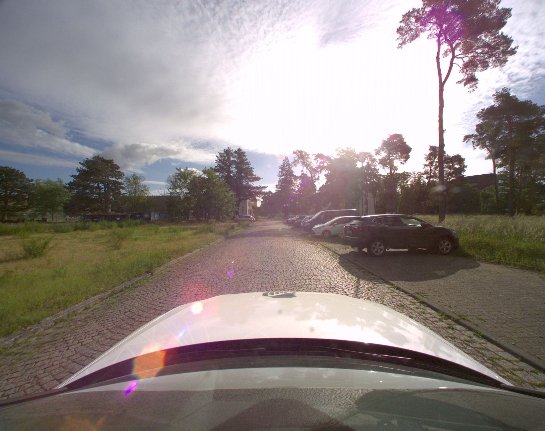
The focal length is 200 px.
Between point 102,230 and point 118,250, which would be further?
point 102,230

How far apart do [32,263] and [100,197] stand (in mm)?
60944

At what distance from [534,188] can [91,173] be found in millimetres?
139062

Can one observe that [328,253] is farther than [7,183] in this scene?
No

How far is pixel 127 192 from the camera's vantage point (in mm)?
60898

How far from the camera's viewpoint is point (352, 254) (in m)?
8.24

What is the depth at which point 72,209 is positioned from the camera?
176 ft

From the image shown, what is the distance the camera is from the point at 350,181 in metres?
41.3

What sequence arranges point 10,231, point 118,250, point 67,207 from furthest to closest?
1. point 67,207
2. point 10,231
3. point 118,250

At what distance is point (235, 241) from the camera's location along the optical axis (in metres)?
12.3

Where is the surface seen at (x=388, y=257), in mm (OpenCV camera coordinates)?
(4107, 1549, 7493)

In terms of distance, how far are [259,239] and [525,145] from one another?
48.3 m

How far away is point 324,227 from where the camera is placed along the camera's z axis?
46.1 ft

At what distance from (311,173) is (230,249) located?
5283 cm

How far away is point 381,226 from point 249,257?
5.05 meters

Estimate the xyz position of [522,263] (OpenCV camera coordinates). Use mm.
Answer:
(6996, 1387, 5792)

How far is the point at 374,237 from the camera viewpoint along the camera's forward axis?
26.0ft

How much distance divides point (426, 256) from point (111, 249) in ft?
43.5

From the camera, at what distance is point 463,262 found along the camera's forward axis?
252 inches

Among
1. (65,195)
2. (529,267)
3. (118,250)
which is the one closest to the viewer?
(529,267)

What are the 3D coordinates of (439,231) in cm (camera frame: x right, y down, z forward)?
(619, 64, 773)

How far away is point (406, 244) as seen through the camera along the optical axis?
7658 millimetres
